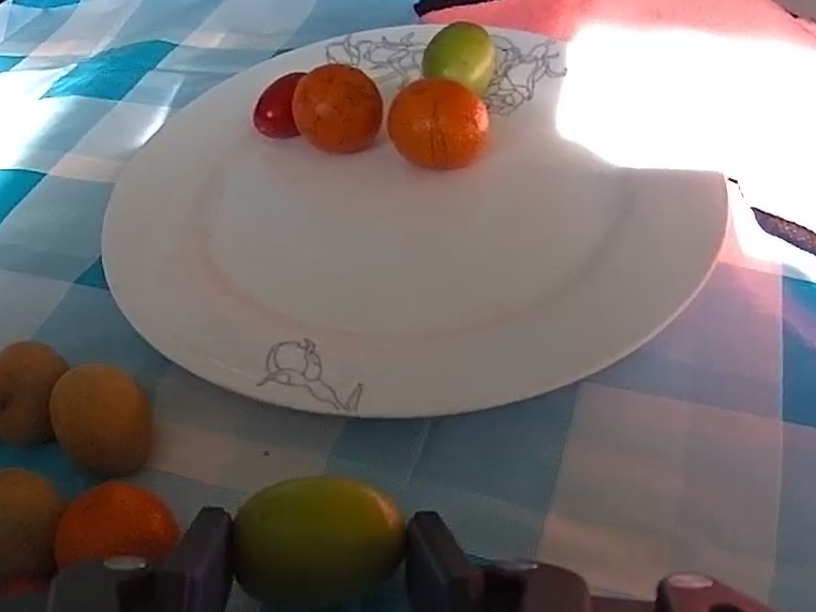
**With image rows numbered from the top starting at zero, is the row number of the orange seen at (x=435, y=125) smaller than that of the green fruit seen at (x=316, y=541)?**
yes

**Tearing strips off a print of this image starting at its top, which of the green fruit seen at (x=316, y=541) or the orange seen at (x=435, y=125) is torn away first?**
the orange

